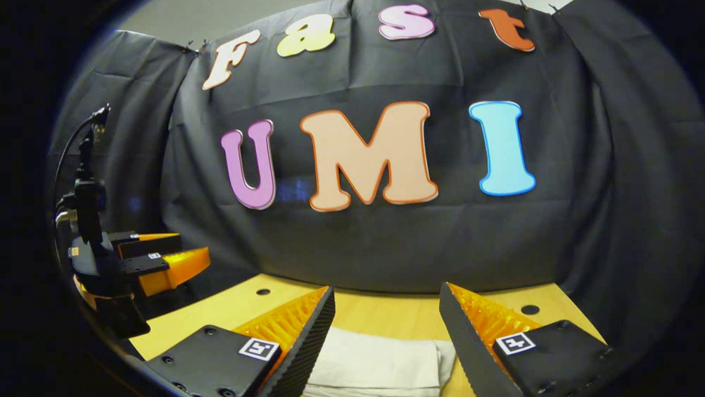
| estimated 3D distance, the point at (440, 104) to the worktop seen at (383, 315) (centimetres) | 69 |
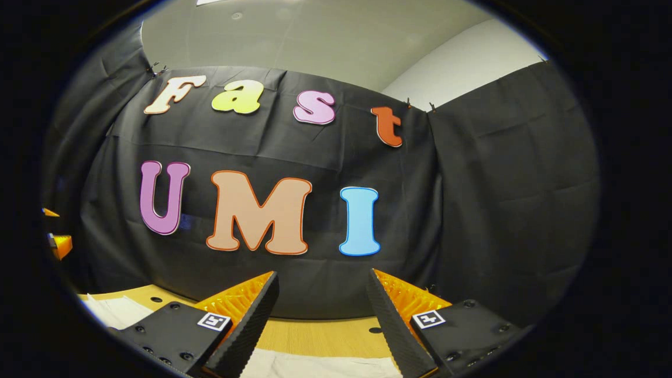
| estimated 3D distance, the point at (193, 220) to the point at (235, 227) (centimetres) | 17 |
